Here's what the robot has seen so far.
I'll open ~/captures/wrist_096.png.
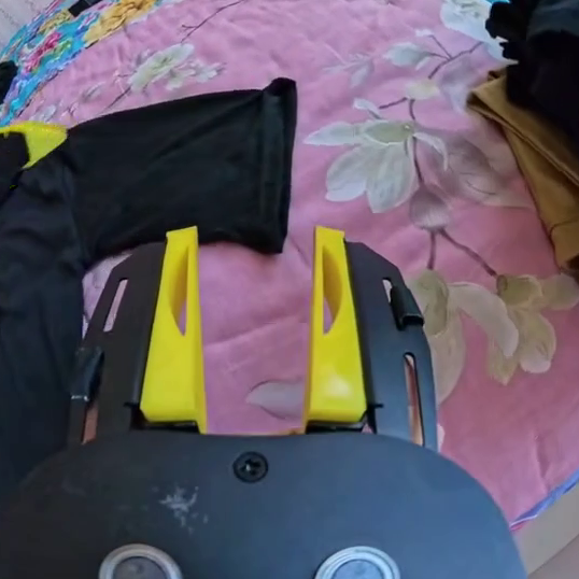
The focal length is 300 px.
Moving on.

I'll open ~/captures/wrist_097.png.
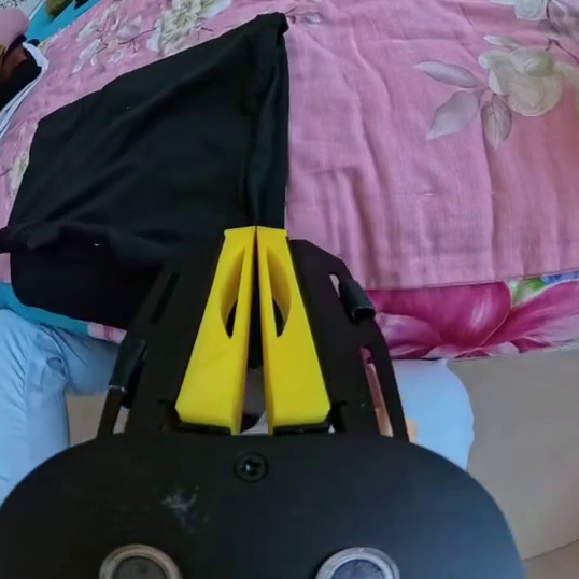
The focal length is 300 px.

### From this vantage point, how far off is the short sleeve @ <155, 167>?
About 263 millimeters from the camera.

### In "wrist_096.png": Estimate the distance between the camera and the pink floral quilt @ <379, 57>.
Around 226 millimeters.

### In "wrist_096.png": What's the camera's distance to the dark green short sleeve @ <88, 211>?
The dark green short sleeve @ <88, 211> sits about 253 millimeters away.

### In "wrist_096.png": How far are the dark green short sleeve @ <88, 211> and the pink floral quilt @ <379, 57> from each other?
It's about 329 millimeters.

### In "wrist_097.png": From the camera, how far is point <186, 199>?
That's 250 millimeters.

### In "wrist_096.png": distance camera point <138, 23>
I'd say 354 millimeters.

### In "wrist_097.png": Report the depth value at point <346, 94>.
It's roughly 220 millimeters from the lens.

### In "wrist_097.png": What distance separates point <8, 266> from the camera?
Its depth is about 375 millimeters.

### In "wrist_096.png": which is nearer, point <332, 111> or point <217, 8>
Pretty sure it's point <332, 111>.

